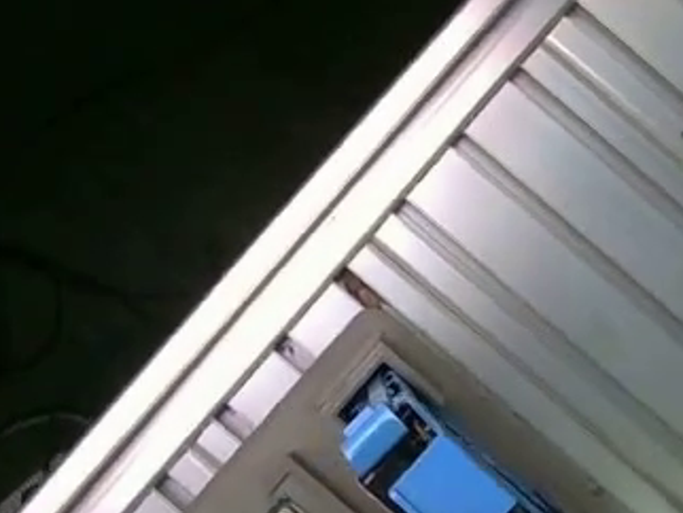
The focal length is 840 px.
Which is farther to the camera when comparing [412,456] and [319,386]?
[319,386]

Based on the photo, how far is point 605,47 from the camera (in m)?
0.372

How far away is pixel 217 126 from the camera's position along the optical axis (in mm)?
1216

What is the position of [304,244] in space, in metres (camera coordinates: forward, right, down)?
(0.376, -0.016, -0.005)

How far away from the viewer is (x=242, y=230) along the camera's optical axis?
1212 mm

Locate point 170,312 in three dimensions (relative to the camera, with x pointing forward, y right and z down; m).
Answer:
(1.214, -0.241, 0.080)

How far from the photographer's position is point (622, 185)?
369mm

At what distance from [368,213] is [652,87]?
0.141 metres

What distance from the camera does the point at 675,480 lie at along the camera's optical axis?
364 mm

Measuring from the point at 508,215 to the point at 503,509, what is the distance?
0.184 m

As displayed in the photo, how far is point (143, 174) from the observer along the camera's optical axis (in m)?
1.219

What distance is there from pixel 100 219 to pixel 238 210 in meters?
0.197

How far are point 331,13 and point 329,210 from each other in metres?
0.905

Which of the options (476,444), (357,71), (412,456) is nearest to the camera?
(412,456)

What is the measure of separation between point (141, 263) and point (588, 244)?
0.935m

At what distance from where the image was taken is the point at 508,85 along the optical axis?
0.372 m

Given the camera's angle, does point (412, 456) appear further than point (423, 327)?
No

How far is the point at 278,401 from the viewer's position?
367mm

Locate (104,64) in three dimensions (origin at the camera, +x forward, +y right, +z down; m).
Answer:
(1.223, -0.338, -0.276)

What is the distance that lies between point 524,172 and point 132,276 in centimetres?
93.0

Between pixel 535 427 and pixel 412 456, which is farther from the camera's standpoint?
pixel 535 427

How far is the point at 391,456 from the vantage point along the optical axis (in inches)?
8.40

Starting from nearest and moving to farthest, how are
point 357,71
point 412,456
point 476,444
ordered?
point 412,456
point 476,444
point 357,71
